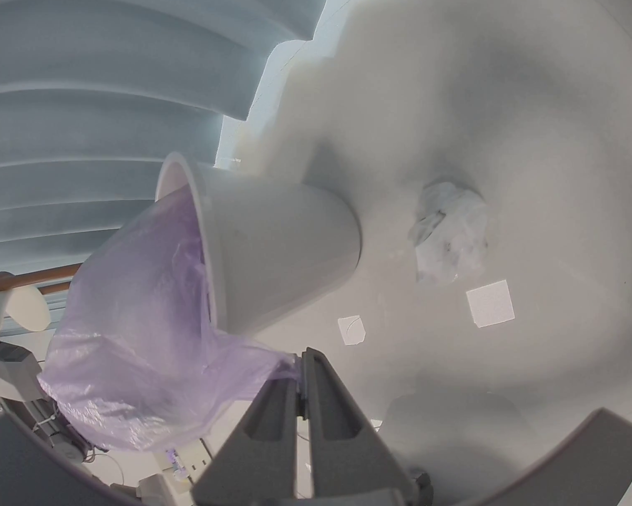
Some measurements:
<question>Checking: how far is the spot at pixel (337, 140) from my camera right now?
[1] 19.3 centimetres [2] 32.6 centimetres</question>
<answer>2</answer>
<question>The spot at pixel (308, 285) is less than 40 centimetres from camera, true?
[1] Yes [2] No</question>
<answer>1</answer>
<question>For the spot at pixel (480, 272) and the spot at pixel (193, 119), whose distance to the camera is larger?
[1] the spot at pixel (480, 272) [2] the spot at pixel (193, 119)</question>
<answer>2</answer>
<question>how about the spot at pixel (288, 85), is it farther than 20 centimetres from the camera
[1] No [2] Yes</question>
<answer>2</answer>
<question>40 centimetres — is the spot at pixel (473, 362) closer than that to the camera?
[1] No [2] Yes</question>
<answer>2</answer>
